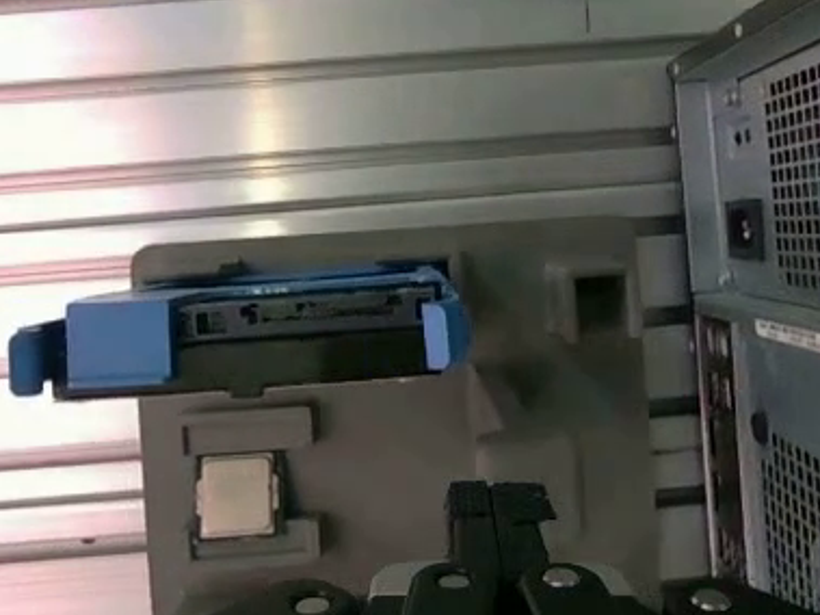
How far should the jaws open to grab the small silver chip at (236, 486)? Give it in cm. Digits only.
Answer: 3.4
